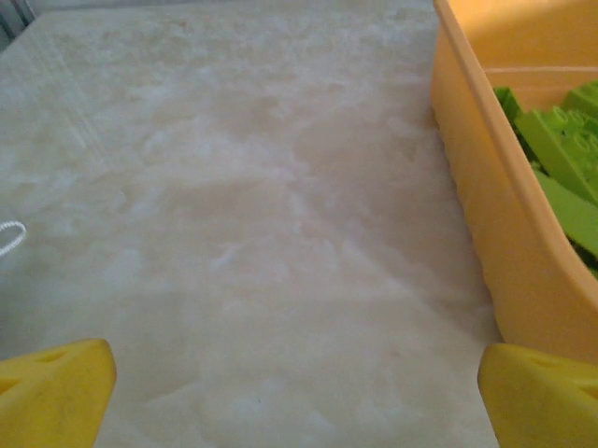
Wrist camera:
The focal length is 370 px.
Operator: pointing at the orange-yellow bin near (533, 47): required horizontal and vertical move
[a] right: 15.2cm; up: 7.3cm
[b] left: 15.2cm; down: 7.3cm
[c] left: 15.2cm; up: 7.3cm
[d] right: 15.2cm; down: 7.3cm
Robot: a
Operator: In the direction the gripper is pointing, how far off is the orange-yellow bin?
[a] 28.0cm
[b] 40.7cm
[c] 19.3cm
Robot: c
